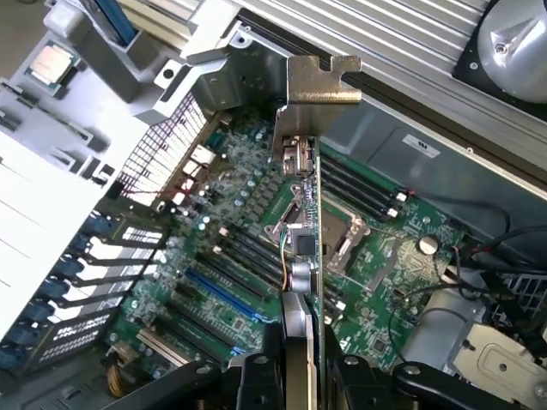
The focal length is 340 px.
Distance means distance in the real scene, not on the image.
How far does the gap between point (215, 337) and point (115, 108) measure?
308mm

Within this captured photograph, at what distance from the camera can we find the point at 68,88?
0.434 m

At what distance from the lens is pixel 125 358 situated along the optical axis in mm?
345

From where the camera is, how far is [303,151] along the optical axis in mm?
132

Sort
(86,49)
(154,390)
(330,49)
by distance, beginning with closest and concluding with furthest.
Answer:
(154,390) < (86,49) < (330,49)

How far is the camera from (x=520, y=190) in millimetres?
240

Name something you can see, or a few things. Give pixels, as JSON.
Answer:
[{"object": "gpu", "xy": [300, 256]}]

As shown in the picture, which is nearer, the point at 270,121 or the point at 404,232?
the point at 404,232

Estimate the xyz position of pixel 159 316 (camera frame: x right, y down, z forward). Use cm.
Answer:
(-12.6, 12.4, 36.9)

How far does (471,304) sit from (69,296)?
1.320 feet

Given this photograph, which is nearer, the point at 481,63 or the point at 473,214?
the point at 473,214

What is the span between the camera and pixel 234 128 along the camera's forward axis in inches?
16.02

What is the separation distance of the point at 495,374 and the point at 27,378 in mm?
384

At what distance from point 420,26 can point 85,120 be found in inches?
17.85

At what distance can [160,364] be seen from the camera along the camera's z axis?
0.363 meters

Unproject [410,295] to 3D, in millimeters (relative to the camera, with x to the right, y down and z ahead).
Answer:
(138, 92, 340)

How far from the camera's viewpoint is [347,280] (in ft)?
1.218

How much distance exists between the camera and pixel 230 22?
260 mm
